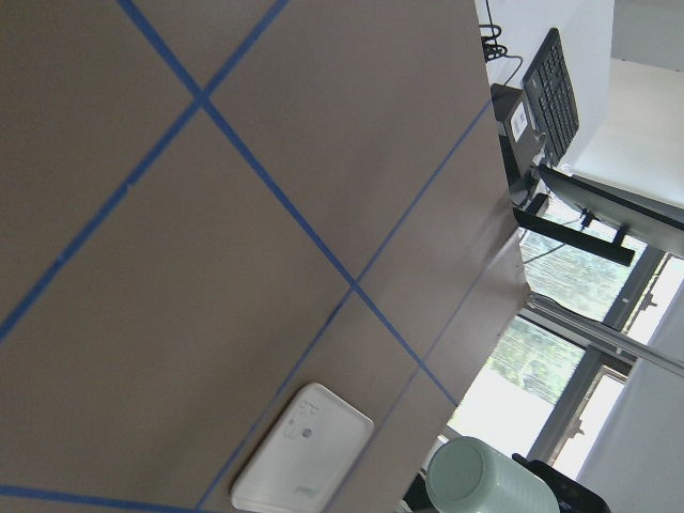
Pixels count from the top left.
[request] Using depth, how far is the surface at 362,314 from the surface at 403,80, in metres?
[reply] The distance is about 0.376 m.
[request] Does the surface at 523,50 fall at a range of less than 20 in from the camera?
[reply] No.
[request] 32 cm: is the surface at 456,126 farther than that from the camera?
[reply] Yes.
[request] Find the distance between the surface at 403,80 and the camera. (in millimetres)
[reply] Somewhere near 657 mm.
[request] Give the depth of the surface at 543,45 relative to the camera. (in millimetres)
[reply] The depth is 1115 mm.
